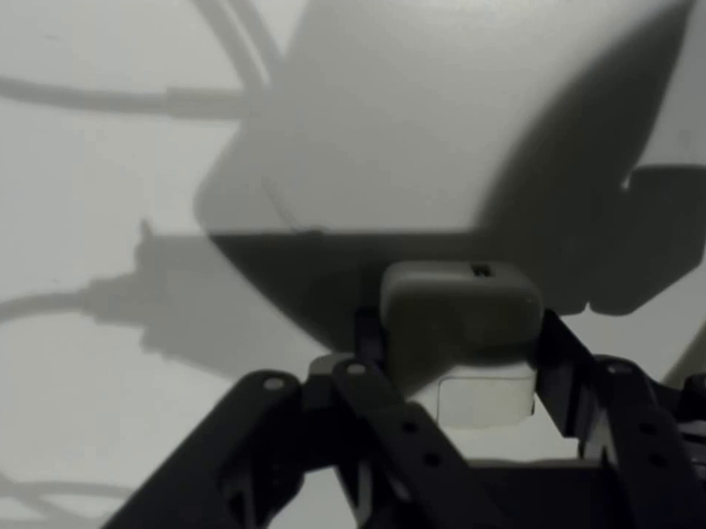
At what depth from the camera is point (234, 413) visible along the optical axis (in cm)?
10.7

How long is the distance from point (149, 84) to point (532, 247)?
0.417ft

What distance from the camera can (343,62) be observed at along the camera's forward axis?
0.158m

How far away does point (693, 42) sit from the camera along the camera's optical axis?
0.487ft

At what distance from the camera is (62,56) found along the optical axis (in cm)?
16.4

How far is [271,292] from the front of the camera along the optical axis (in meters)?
0.180

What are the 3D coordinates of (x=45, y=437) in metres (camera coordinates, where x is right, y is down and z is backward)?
(-0.116, 0.066, -0.205)

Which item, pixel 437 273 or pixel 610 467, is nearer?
pixel 610 467

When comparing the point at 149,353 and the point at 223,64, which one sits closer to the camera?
the point at 223,64

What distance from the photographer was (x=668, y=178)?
0.160m

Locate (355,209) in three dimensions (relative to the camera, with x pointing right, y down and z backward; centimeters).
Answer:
(0.1, -1.7, -17.0)

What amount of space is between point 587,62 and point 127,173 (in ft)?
0.468

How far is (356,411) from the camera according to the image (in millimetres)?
106

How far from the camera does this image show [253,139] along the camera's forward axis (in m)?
0.166

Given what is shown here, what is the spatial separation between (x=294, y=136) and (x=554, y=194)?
8.1 cm

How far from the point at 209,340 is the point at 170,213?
4.6 cm

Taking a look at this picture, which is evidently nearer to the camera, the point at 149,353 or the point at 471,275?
the point at 471,275

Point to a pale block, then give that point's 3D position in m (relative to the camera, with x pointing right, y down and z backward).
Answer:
[460,313], at (0.030, 0.013, -0.148)
